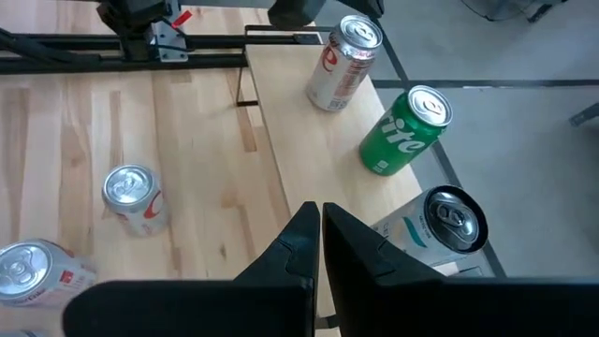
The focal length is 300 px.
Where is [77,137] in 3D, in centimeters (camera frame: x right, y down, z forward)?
(-35.5, -4.5, 48.5)

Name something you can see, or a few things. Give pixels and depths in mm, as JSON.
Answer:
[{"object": "shelf", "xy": [304, 160], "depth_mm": 402}, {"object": "silver-and-red can", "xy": [339, 64], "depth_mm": 375}, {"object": "green can", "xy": [402, 131], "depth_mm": 334}, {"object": "white-and-teal can", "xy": [445, 225], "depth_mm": 221}]

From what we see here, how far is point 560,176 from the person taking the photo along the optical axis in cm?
195.6

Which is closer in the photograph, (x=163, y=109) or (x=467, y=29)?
(x=163, y=109)

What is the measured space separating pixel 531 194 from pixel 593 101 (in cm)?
134.7

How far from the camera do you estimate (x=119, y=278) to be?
41.2 centimetres

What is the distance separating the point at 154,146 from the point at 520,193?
2.059m

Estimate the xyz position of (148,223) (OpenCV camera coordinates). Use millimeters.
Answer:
(-196, 77, 398)

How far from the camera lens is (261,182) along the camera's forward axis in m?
0.530

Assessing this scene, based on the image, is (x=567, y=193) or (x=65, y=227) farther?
(x=567, y=193)

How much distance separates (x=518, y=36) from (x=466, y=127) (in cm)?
140.1

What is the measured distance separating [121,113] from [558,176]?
2.463 m

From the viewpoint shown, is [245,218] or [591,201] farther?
[591,201]

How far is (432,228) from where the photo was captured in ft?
0.714

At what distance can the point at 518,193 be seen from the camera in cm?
180.5

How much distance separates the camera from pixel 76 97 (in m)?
0.515

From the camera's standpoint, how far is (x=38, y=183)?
17.31 inches

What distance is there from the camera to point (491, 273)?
151.5 cm
